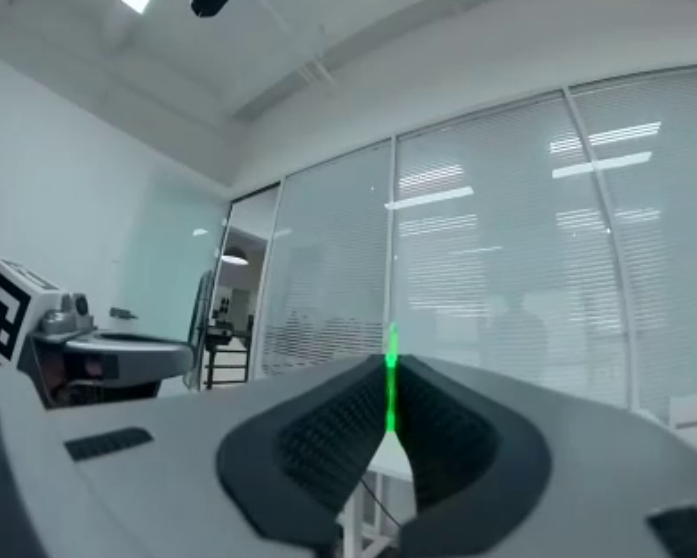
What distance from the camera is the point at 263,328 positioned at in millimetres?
1914

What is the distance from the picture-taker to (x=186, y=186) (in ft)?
7.890

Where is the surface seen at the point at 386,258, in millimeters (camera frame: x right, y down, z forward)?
(201, -106, 1409)

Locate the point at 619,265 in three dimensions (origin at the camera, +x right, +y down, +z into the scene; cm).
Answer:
(102.9, -0.4, 74.2)

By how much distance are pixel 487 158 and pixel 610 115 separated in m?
0.663

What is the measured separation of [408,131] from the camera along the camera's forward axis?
57.25 inches

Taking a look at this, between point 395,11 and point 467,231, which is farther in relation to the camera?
point 395,11

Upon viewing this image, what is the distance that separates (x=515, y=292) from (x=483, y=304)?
148 millimetres

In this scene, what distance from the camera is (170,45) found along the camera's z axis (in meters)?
1.848

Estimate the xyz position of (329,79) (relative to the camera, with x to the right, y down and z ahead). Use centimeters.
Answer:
(-22.1, -176.6, 203.0)

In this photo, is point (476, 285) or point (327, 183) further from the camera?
point (327, 183)

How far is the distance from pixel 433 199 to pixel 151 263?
237.6 cm

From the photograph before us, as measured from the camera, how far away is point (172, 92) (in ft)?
7.330

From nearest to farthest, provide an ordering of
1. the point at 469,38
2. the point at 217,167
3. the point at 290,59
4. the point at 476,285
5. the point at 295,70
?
the point at 476,285 → the point at 469,38 → the point at 290,59 → the point at 295,70 → the point at 217,167

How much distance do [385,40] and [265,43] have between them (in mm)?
1104

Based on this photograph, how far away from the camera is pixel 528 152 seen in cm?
101.8

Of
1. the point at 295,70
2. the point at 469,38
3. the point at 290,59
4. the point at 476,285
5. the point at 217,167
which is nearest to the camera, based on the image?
the point at 476,285

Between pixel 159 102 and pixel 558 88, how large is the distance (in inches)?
134.72

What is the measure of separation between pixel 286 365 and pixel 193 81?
299.4 centimetres

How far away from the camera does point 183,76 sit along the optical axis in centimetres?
224.4

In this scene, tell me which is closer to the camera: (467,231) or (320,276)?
(467,231)

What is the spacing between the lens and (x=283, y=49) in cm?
189.0

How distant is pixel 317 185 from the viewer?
1.863 meters
